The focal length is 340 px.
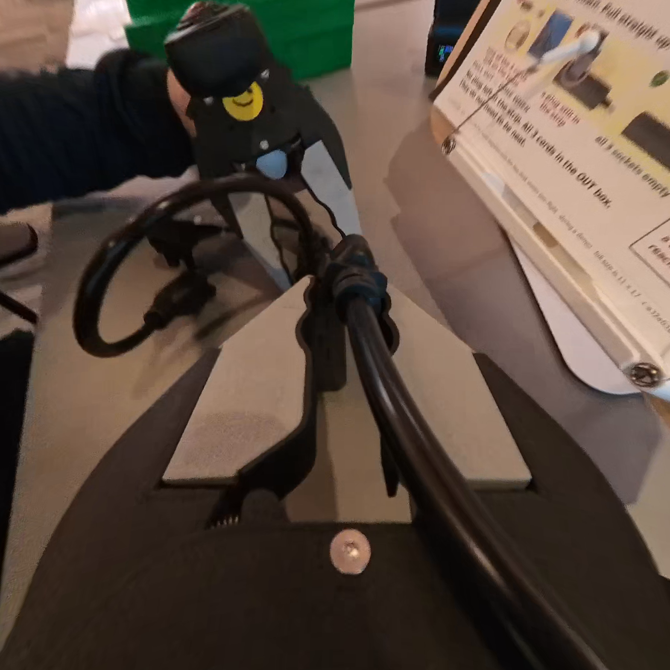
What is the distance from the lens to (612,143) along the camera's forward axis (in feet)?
0.559

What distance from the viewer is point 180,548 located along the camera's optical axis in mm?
53

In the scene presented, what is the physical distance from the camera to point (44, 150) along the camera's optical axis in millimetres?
300

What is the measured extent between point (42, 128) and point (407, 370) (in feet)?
1.248

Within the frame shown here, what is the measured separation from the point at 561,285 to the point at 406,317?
128 mm

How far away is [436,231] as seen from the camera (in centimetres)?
32.5

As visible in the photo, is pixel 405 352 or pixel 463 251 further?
pixel 463 251

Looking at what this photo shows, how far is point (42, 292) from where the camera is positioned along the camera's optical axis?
336 millimetres

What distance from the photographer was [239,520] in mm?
67

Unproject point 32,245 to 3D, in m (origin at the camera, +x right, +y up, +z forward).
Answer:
(-0.400, 0.122, 0.471)

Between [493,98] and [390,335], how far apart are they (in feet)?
0.727

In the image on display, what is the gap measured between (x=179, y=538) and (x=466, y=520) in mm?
45

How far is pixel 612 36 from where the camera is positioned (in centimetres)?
16.6

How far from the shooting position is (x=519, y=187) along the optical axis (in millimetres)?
210

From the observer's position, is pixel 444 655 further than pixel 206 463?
No

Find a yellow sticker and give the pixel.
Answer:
(243,100)

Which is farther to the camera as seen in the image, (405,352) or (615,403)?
(615,403)

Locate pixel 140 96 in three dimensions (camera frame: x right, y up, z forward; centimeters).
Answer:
(-15.9, 19.8, 28.0)
